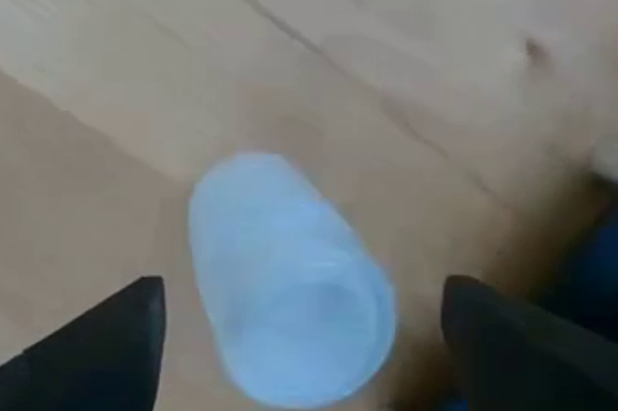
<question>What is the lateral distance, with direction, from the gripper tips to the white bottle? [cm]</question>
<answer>left: 0.5 cm</answer>
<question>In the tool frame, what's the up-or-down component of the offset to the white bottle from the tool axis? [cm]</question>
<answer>up: 0.6 cm</answer>
